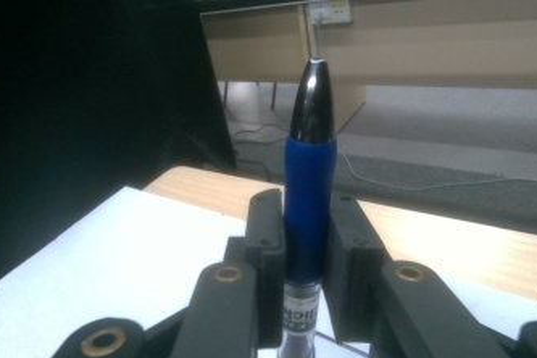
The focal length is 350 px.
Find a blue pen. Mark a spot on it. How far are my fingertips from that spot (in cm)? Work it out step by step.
Where the fingertips would meet: pixel (296, 214), depth ≈ 11.2 cm
Blue pen: pixel (310, 142), depth ≈ 8.0 cm
Forward = object depth − fingertip depth = 8.0 − 11.2 = -3.2 cm
Right of the fingertips ≈ 0.1 cm
Down from the fingertips ≈ -1.8 cm
Distance = √(forward² + right² + down²) = √((-3.2)² + 0.1² + (-1.8)²) = 3.7 cm
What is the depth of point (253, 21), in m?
1.654
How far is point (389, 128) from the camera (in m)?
1.889
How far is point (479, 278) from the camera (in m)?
0.316
